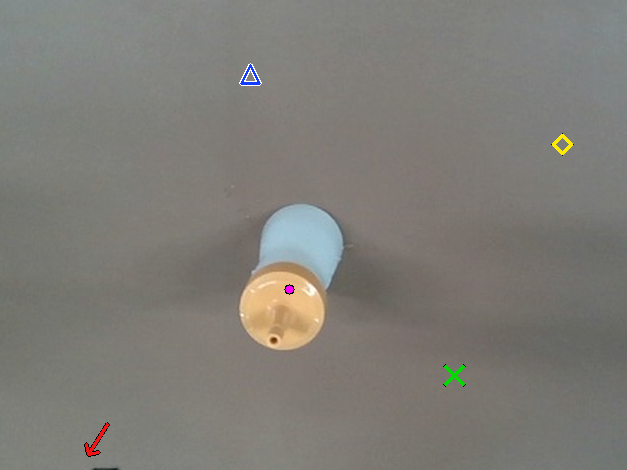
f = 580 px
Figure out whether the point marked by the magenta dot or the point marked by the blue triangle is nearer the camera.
The point marked by the magenta dot.
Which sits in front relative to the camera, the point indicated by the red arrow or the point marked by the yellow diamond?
The point marked by the yellow diamond.
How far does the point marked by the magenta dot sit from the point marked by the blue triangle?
~205 millimetres.
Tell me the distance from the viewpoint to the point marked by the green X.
~532 millimetres.
